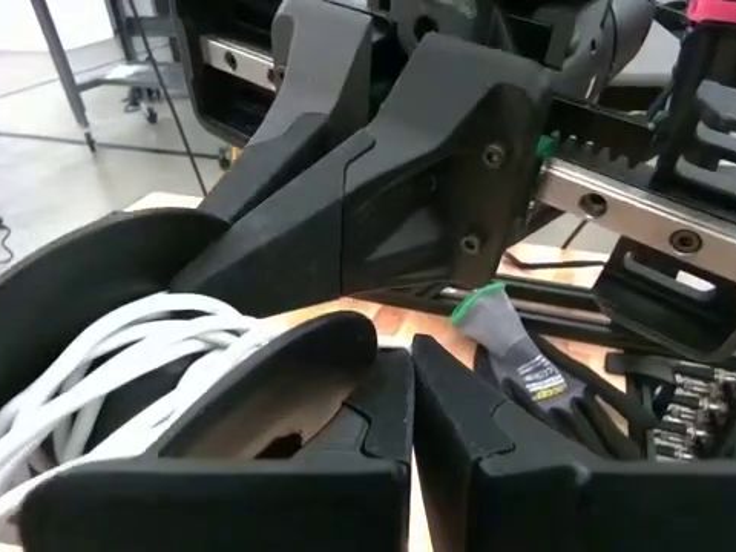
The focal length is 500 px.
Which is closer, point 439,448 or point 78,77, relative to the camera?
point 439,448

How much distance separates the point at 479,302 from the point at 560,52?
383mm

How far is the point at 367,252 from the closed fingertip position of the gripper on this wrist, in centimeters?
2.9

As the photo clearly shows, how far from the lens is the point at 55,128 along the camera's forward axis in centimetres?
339.4

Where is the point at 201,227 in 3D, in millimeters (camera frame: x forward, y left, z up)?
(98, 33, 10)

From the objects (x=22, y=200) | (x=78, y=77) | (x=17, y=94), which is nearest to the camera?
(x=22, y=200)

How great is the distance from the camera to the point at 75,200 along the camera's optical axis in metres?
2.581

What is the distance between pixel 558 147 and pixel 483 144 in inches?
0.95

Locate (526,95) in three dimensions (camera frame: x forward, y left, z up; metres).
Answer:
(0.111, -0.035, 0.040)

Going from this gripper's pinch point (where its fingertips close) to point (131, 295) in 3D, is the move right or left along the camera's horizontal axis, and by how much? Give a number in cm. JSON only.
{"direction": "left", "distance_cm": 5.1}

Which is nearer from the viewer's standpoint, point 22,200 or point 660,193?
point 660,193

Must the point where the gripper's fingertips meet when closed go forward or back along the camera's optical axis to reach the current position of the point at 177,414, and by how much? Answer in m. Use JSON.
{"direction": "back", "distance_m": 0.028}

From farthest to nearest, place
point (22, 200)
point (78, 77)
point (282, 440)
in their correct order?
point (78, 77)
point (22, 200)
point (282, 440)

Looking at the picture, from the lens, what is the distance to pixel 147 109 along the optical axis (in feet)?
11.529

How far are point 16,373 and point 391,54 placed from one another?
0.114m

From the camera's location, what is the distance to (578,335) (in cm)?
51.6

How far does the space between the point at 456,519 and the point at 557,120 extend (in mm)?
104

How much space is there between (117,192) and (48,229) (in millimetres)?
420

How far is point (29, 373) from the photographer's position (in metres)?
0.079

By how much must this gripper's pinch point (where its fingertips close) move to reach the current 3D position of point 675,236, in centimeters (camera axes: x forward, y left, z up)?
(0.5, -6.3, 2.9)

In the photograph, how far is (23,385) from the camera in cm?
7.9

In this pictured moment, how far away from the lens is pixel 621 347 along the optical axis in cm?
50.3

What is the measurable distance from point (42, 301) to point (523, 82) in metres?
0.105

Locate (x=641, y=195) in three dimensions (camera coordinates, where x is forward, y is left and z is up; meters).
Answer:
(0.114, -0.063, 0.018)

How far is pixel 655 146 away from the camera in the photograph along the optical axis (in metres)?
0.116

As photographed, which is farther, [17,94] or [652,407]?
[17,94]

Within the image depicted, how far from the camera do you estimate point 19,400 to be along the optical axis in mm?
77
